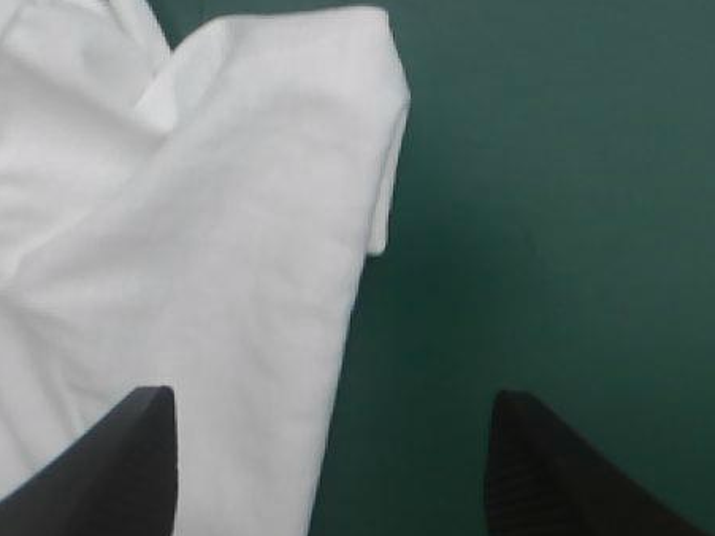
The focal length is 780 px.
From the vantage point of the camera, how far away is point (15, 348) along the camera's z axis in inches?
8.84

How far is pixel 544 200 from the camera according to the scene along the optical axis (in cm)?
22.4

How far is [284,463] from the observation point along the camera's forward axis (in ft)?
0.69

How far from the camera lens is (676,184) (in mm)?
222

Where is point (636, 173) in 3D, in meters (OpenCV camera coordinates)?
(0.077, -0.026, 0.222)

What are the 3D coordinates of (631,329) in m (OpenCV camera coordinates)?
(0.078, 0.017, 0.228)

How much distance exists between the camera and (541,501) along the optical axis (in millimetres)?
99

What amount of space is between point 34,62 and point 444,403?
0.15 m

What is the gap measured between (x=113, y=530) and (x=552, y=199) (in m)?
0.16

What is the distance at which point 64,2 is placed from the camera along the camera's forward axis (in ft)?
0.72

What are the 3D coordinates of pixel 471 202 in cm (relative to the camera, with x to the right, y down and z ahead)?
(3.2, -1.9, 22.4)

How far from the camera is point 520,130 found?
22.1 cm

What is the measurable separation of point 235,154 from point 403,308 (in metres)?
0.07

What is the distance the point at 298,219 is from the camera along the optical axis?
0.20 meters

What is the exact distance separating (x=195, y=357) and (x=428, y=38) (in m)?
0.11

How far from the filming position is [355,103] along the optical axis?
20.1 centimetres

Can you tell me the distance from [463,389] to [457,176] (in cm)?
6.2

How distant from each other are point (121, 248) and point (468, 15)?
0.12m
